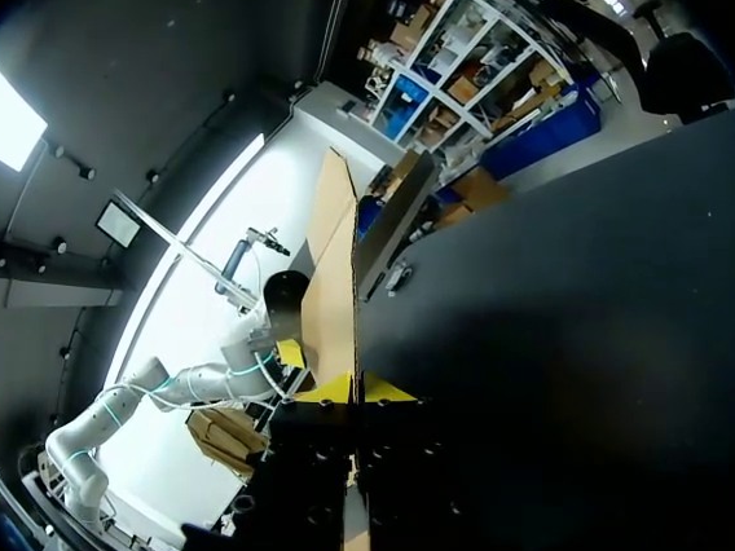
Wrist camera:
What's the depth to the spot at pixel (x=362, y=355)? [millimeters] 590
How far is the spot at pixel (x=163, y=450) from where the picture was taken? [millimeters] 2311
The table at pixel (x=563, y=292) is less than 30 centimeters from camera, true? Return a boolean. true
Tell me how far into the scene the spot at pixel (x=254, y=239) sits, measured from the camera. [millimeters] 1794
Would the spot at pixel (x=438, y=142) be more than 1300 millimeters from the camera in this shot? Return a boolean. true
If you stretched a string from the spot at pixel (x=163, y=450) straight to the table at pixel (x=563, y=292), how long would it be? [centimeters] 429.6
